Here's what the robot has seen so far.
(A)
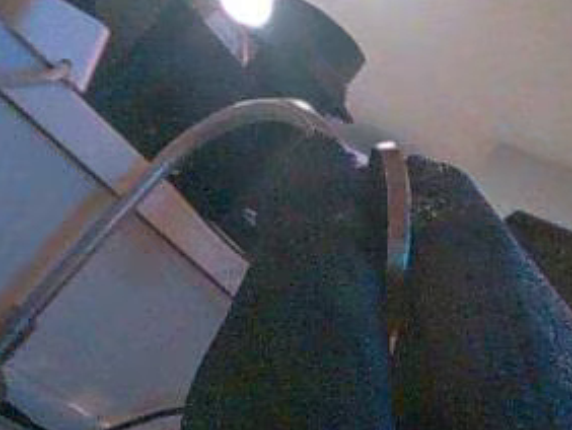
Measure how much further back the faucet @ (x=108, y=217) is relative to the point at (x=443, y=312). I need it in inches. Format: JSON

{"estimate_in": 20.7}

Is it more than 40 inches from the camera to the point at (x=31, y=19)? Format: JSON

{"estimate": false}

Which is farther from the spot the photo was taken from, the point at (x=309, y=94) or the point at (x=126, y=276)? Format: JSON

{"estimate": "point at (x=309, y=94)"}

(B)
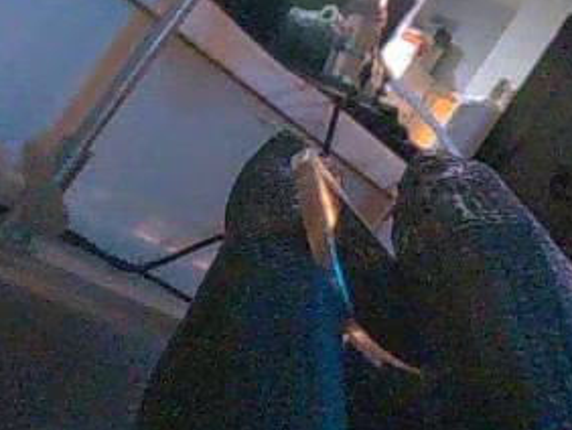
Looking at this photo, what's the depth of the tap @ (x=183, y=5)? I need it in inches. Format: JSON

{"estimate_in": 22.0}

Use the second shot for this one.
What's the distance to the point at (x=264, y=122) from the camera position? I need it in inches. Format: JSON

{"estimate_in": 27.8}

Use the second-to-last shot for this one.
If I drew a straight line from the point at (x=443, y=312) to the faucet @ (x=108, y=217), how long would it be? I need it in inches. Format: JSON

{"estimate_in": 21.4}

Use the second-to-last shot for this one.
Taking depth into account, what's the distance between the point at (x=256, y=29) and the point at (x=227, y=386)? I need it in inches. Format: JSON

{"estimate_in": 31.5}

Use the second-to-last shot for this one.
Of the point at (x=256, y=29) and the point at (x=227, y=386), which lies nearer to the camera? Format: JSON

{"estimate": "point at (x=227, y=386)"}

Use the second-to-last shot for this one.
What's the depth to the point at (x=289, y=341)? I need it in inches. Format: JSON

{"estimate_in": 2.7}

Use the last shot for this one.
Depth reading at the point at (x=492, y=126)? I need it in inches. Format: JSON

{"estimate_in": 28.5}

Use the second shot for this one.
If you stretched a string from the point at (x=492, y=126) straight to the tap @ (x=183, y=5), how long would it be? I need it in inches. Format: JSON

{"estimate_in": 12.3}

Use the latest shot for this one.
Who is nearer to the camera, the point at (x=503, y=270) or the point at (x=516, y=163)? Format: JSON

{"estimate": "point at (x=503, y=270)"}

